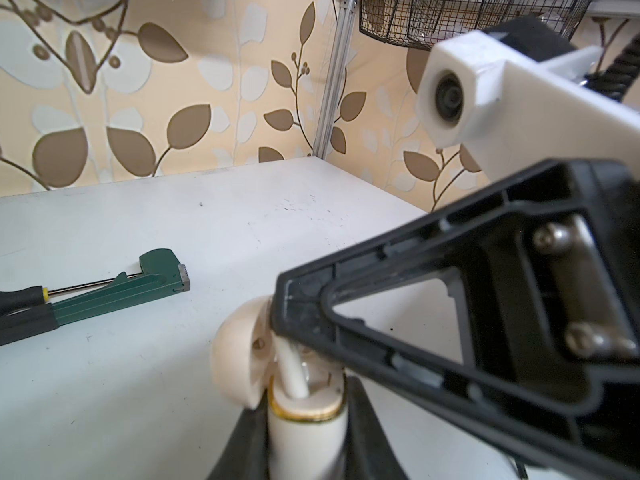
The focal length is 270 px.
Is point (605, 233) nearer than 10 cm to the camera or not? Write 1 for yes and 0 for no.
1
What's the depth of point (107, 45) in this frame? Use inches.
Point (107, 45) sits about 15.7 in away.
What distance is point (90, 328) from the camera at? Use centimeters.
Looks like 24.3 cm.
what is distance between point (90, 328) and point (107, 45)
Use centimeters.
About 41.0 cm.
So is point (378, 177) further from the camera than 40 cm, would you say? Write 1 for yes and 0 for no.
1
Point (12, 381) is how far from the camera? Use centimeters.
19.6 cm or so.
